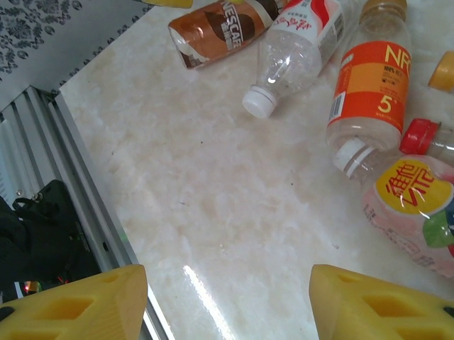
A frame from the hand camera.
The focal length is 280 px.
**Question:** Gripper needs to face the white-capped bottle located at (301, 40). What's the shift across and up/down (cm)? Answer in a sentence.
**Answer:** The sideways and vertical offset from the gripper's axis to the white-capped bottle located at (301, 40) is 6.9 cm right and 7.1 cm up.

